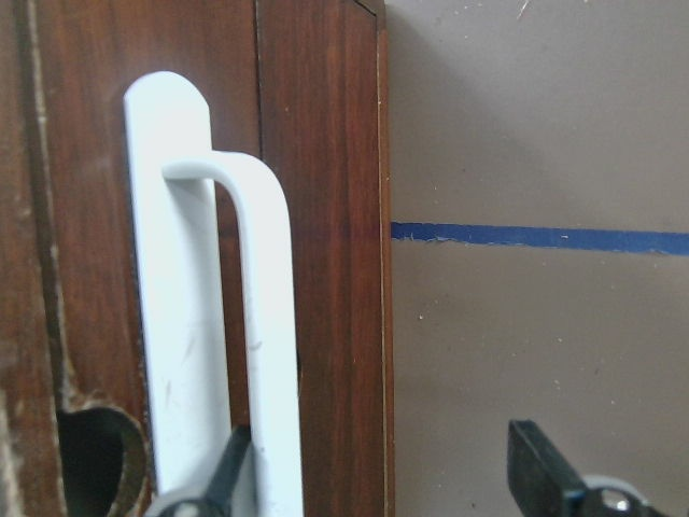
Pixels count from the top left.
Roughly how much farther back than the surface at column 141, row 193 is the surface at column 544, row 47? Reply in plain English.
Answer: The surface at column 544, row 47 is more remote from the camera than the surface at column 141, row 193 by 112 millimetres.
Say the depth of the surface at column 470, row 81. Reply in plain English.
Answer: In this image, the depth of the surface at column 470, row 81 is roughly 255 millimetres.
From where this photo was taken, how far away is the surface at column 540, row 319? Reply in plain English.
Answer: The range from the camera to the surface at column 540, row 319 is 252 millimetres.
